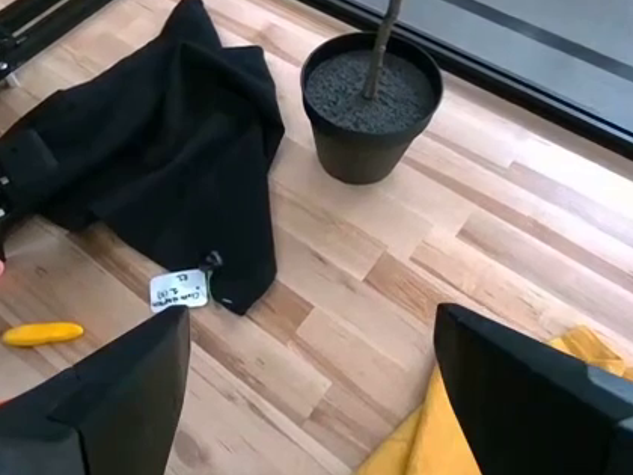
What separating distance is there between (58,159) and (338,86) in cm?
28.2

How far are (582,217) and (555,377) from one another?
47.0 cm

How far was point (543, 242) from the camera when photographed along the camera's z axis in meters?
0.47

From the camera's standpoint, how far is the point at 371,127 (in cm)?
41.9

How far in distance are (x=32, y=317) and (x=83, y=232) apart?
3.55 inches

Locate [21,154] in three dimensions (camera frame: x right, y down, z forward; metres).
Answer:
(-0.234, -0.066, 0.366)

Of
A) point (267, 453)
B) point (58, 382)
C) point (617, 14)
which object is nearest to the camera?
point (58, 382)

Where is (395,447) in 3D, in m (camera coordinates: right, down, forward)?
(0.057, 0.155, 0.365)

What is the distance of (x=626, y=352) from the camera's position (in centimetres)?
42.6

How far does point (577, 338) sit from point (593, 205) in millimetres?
143

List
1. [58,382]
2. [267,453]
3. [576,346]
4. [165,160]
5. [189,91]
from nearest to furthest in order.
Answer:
[58,382] < [267,453] < [576,346] < [165,160] < [189,91]

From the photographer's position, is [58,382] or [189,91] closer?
[58,382]

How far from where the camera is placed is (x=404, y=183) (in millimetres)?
497

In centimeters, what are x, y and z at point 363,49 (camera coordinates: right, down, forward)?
(4.3, -17.6, 46.4)

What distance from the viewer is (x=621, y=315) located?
0.44m

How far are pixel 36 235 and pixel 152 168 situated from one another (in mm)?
129

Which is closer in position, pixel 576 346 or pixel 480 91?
pixel 576 346

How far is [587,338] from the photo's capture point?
42.2 cm

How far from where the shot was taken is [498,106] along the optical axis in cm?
55.0

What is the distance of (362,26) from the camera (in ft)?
1.96

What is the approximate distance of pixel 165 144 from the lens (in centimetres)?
46.8

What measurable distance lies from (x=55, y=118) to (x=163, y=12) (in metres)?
0.21
